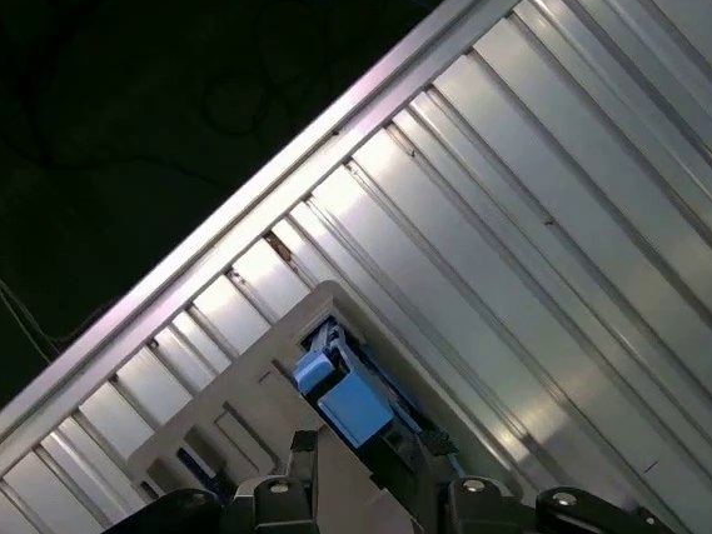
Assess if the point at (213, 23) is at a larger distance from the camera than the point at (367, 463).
Yes
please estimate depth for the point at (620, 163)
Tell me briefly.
Looks like 36.8 centimetres.
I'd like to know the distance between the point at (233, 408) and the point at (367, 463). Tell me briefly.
About 17.3 centimetres, straight-line.
